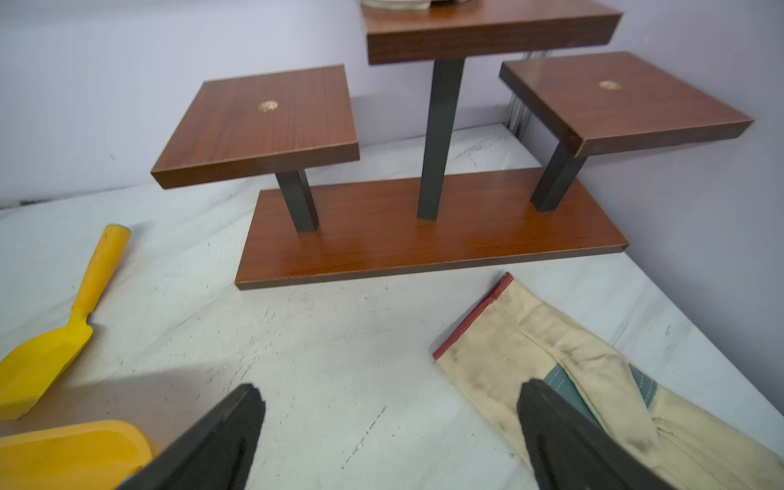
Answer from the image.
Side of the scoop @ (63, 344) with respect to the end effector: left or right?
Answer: left
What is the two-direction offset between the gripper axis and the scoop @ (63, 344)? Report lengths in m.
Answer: left by 0.337, down by 0.128
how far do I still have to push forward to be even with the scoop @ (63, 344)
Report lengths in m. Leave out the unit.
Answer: 0.144
